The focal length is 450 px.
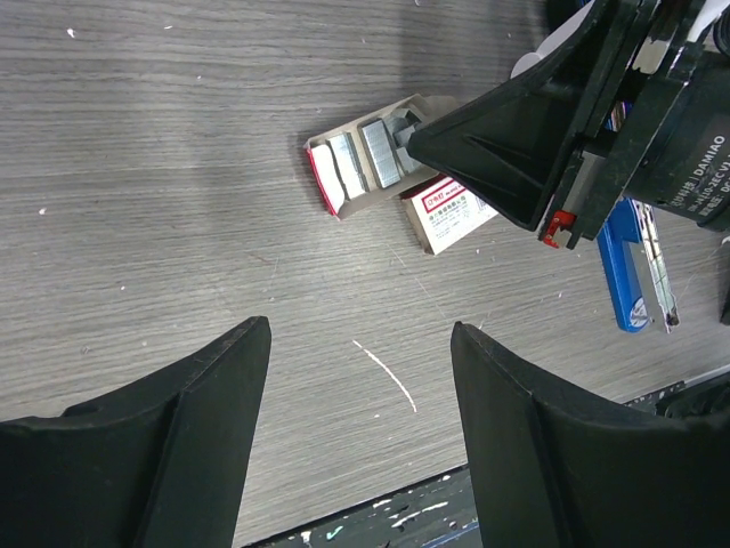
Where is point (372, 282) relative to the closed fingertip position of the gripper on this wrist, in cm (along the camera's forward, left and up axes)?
(11.9, -0.6, 1.3)

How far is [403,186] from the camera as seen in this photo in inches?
9.81

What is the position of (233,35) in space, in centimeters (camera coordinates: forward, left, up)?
(20.1, 6.0, 10.9)

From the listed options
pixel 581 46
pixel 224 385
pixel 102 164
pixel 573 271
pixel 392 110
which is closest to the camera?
pixel 224 385

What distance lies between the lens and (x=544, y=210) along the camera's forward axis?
19.7 centimetres

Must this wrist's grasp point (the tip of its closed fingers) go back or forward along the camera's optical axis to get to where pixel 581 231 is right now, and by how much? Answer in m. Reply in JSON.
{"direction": "forward", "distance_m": 0.033}

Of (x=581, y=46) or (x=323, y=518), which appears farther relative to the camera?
(x=323, y=518)

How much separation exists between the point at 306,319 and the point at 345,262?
3.9 cm

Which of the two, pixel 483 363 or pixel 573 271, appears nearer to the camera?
pixel 483 363

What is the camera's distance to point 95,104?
0.186 m

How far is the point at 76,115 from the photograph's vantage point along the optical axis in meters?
0.184

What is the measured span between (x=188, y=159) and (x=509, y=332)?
0.806 feet

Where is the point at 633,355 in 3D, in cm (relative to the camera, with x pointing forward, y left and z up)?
(41.3, -24.9, -7.4)

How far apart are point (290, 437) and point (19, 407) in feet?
0.452

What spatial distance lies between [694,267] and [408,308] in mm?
314

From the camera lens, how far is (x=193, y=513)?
0.086 m

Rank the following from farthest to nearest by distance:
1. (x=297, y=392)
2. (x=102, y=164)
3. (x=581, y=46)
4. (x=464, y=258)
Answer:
(x=464, y=258)
(x=297, y=392)
(x=102, y=164)
(x=581, y=46)

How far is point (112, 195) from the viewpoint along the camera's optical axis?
0.648ft

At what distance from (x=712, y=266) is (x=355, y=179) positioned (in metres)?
0.395

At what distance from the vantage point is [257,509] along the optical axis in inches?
10.87

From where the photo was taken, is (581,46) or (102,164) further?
(102,164)

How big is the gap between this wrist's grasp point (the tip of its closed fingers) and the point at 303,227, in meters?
0.105

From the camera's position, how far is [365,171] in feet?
0.798

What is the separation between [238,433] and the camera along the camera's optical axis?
0.377ft

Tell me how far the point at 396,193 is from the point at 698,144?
138 mm

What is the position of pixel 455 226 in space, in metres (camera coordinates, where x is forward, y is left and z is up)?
(0.263, -0.053, 0.029)

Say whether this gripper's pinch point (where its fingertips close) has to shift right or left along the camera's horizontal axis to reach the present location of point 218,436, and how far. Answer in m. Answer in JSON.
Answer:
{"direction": "left", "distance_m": 0.031}
